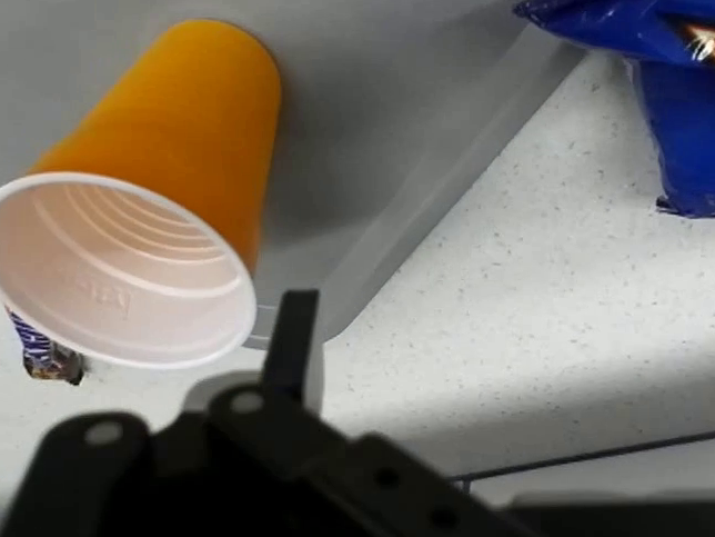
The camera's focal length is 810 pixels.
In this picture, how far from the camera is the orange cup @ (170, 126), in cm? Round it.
It's roughly 26 cm from the lens.
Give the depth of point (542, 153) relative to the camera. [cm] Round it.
The camera is 35 cm from point (542, 153).
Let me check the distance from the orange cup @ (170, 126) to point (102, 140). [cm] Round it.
Around 2 cm.
